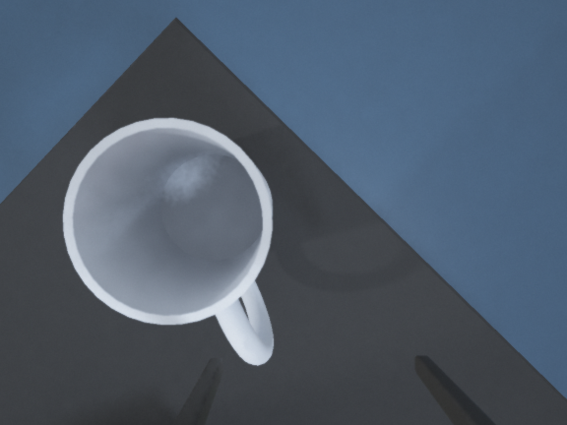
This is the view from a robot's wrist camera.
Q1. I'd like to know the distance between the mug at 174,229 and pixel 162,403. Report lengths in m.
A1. 0.105

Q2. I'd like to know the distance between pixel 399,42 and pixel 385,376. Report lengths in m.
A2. 1.018

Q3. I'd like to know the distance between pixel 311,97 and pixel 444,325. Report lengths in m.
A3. 0.884

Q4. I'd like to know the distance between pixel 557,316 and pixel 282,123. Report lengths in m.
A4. 1.260

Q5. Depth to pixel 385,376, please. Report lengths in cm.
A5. 21.1

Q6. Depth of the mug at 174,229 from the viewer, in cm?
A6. 19.7

